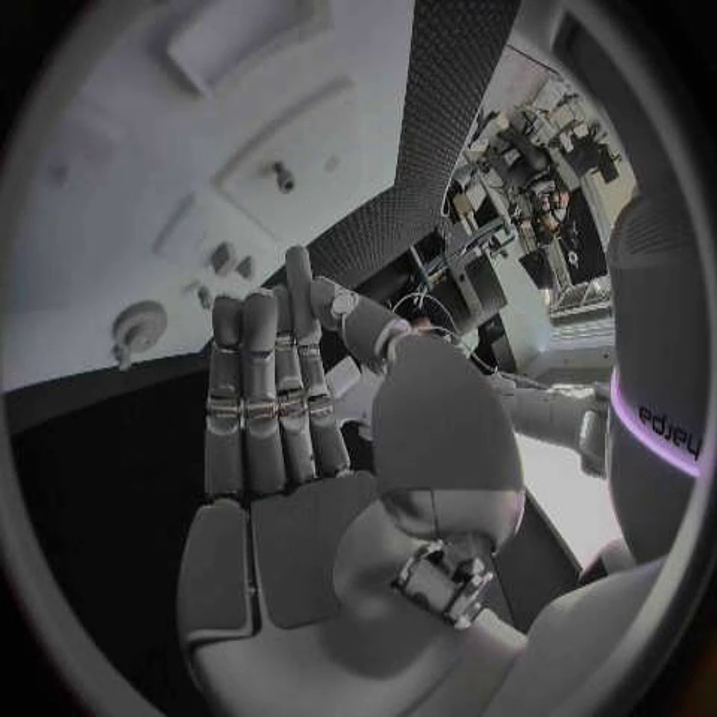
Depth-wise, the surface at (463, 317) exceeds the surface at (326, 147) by 97.7cm.
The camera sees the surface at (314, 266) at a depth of 33.9cm.
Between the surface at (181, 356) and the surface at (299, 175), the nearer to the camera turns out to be the surface at (299, 175).
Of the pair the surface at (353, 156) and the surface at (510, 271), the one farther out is the surface at (510, 271).
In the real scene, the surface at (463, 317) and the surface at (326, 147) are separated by 120.2cm, point to point.
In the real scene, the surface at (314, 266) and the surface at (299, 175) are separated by 19.7cm, point to point.
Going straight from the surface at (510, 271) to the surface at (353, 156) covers 357.7cm.
